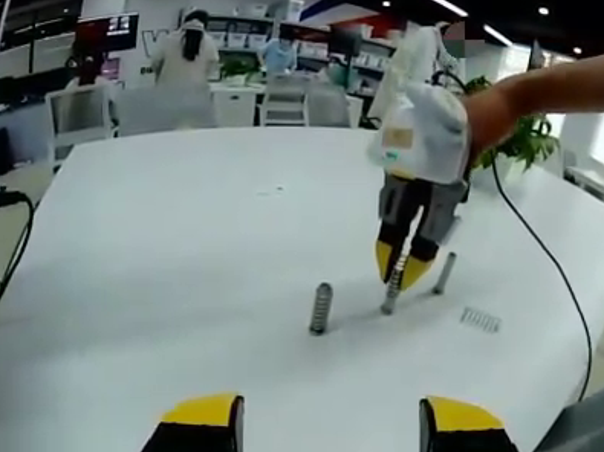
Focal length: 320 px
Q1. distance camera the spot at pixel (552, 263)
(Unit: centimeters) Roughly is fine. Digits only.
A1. 51

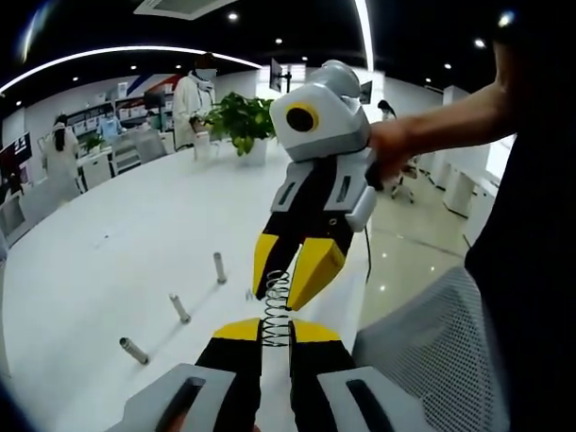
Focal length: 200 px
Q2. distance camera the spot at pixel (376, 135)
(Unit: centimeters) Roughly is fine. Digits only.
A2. 18

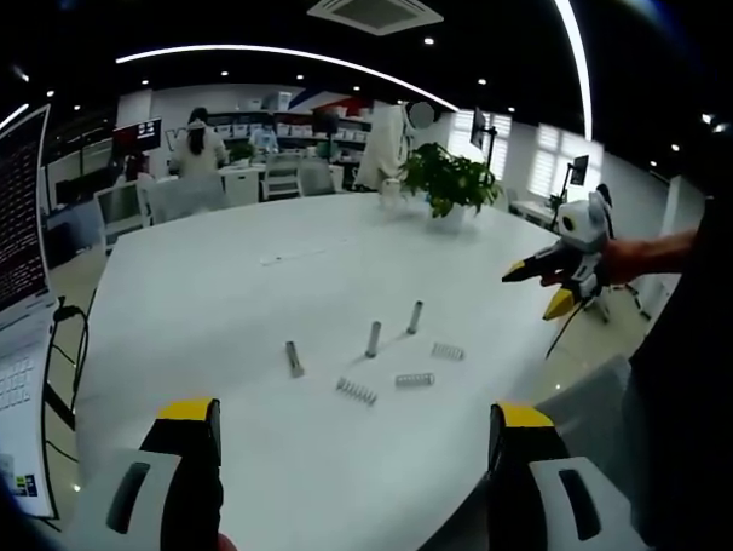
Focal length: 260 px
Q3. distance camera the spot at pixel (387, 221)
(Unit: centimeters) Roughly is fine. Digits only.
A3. 100

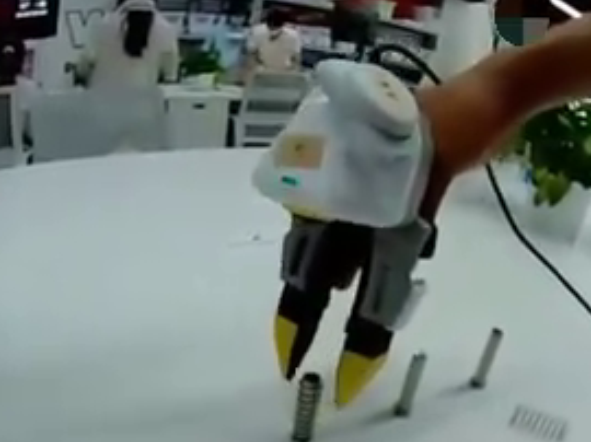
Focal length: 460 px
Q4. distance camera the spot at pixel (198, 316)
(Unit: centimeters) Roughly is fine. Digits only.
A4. 45

